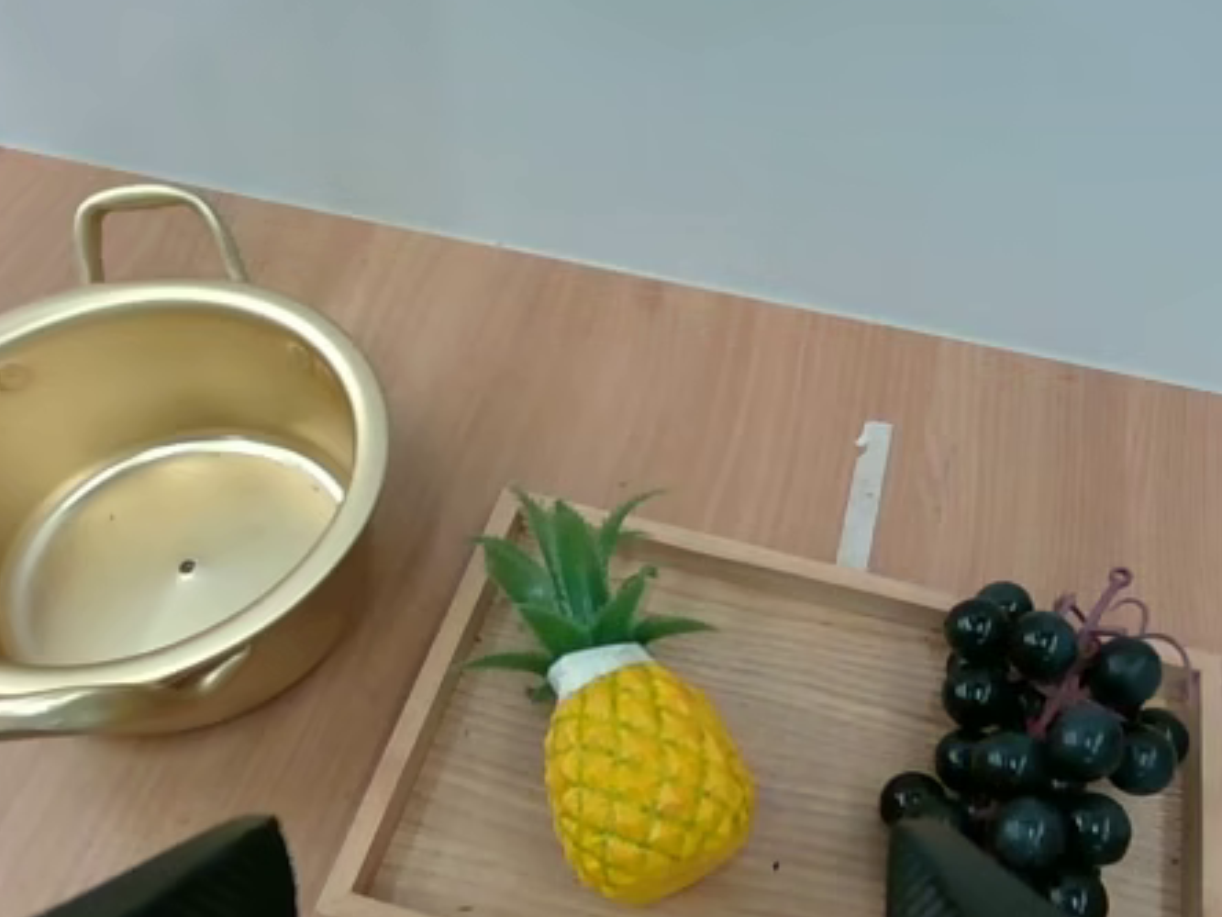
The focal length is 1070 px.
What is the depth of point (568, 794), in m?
0.294
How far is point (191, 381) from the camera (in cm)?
39.7
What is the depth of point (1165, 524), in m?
0.423
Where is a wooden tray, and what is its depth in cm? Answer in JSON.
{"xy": [818, 665], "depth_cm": 37.1}
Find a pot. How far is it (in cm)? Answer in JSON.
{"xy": [94, 519], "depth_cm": 39.5}
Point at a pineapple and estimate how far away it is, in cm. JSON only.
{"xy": [645, 775], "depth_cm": 28.6}
